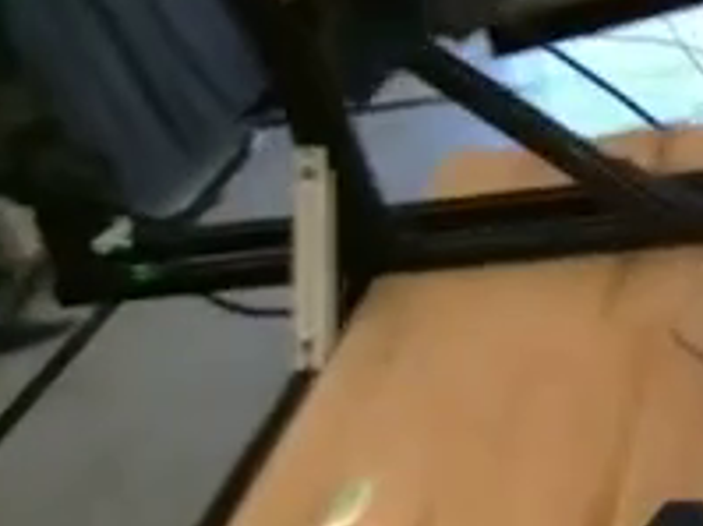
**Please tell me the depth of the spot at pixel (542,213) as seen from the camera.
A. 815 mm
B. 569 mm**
A

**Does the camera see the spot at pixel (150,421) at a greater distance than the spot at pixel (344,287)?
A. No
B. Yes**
B

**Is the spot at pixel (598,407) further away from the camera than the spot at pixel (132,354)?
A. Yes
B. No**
B

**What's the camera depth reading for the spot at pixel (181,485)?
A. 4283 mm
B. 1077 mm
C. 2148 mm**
C

